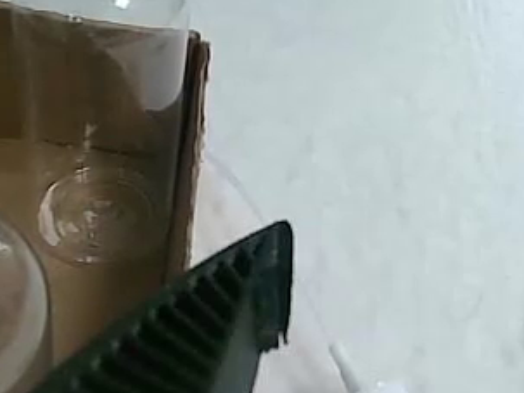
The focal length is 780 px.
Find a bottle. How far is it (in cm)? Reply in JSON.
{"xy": [101, 0], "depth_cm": 16.9}
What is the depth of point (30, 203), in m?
0.242
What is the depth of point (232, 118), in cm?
28.8
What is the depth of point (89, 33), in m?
0.173
